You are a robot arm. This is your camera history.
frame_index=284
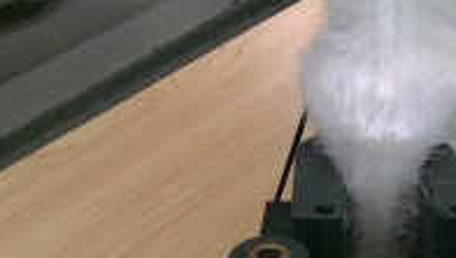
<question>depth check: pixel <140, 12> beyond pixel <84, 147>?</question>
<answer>Yes</answer>
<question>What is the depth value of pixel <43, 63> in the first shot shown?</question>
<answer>Roughly 154.7 cm.</answer>
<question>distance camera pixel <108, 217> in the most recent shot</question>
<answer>About 37.1 cm from the camera.</answer>
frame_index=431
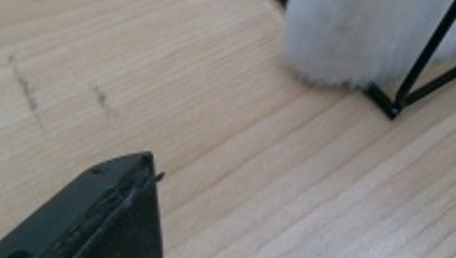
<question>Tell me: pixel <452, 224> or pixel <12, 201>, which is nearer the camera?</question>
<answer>Looks like pixel <452, 224>.</answer>
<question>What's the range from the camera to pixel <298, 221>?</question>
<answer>Depth: 15.2 cm.</answer>
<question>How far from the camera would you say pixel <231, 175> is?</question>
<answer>Pixel <231, 175> sits about 16.4 cm away.</answer>
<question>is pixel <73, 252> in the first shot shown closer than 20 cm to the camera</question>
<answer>No</answer>
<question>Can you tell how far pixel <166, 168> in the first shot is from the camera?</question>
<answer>That's 39.0 cm.</answer>
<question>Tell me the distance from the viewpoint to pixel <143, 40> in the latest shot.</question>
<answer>The camera is 20.1 cm from pixel <143, 40> in the latest shot.</answer>
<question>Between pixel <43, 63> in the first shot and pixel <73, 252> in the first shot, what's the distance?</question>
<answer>~128.6 cm</answer>
